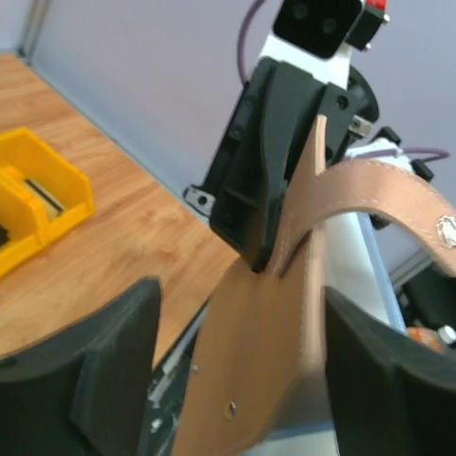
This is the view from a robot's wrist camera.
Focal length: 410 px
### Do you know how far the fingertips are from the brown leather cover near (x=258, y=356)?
27 mm

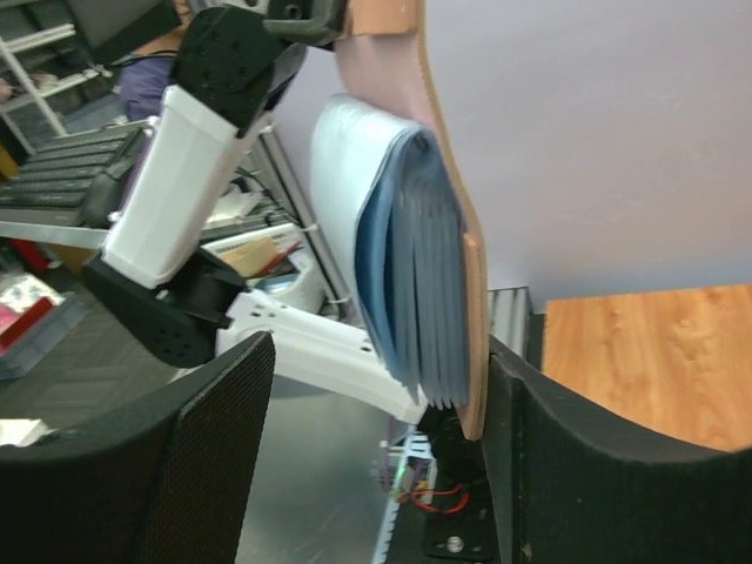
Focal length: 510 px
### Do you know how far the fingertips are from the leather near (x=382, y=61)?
78 mm

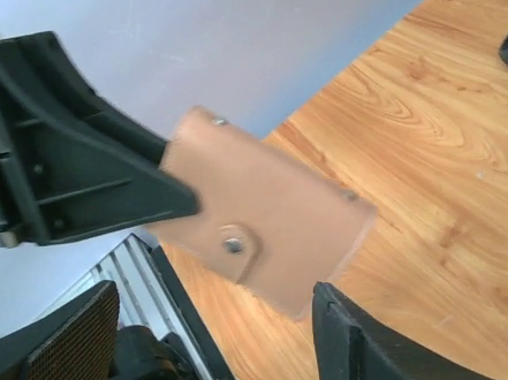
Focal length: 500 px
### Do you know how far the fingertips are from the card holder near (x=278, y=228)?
102 mm

